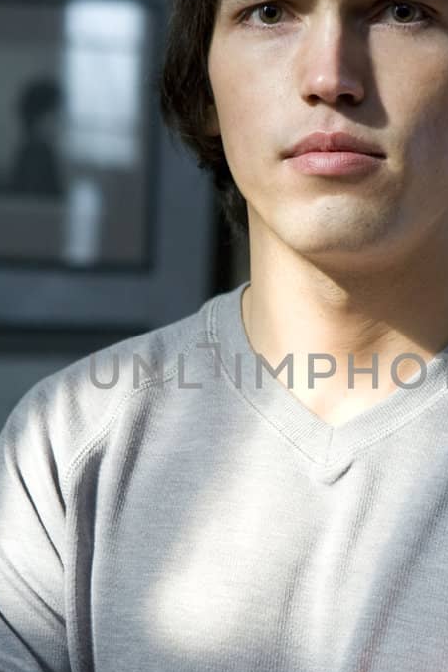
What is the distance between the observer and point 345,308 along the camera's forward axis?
4.69ft

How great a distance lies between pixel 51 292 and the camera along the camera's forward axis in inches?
168

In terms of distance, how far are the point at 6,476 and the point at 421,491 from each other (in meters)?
0.38

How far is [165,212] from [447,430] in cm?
295

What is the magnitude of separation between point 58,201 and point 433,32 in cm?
290

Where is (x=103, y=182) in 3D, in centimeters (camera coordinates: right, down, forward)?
(-32, -41, 425)

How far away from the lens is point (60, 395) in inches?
57.6

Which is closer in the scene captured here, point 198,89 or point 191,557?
point 191,557

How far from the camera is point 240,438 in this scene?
141cm

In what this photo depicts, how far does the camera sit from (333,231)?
1.36m

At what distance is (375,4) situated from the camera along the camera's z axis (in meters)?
1.41

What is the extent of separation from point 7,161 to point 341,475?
9.82ft

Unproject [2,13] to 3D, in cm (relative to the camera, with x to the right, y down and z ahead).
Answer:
(-58, -85, 424)

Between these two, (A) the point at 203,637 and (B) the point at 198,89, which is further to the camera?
(B) the point at 198,89

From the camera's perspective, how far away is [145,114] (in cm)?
425

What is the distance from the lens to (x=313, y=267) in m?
1.41

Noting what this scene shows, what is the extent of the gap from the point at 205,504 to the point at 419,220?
0.31 m

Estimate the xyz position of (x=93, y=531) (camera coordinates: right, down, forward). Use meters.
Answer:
(-0.12, 0.17, 1.41)

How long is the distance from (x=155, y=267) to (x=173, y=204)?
0.58 ft

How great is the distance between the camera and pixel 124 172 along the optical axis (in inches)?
167
